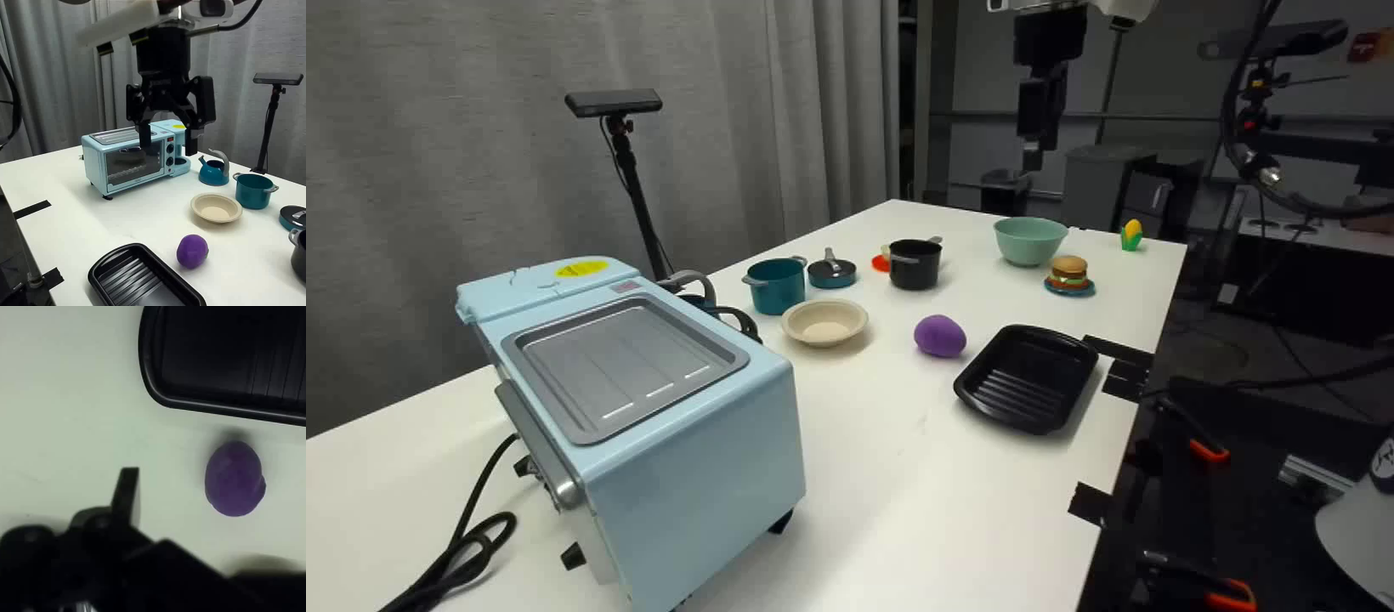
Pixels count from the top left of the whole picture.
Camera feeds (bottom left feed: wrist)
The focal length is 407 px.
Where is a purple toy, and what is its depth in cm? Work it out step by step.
Position in the image: (235, 479)
Edge pixels: (235, 441), (235, 516)
Span in pixels = 516 - 441 = 75 px
Actual span ~ 8.5 cm
Depth = focal length * actual span / span in pixels = 407 * 8.5 / 75 = 46.1 cm
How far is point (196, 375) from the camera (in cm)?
47.1
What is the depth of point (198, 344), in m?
0.461
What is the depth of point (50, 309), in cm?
47.7
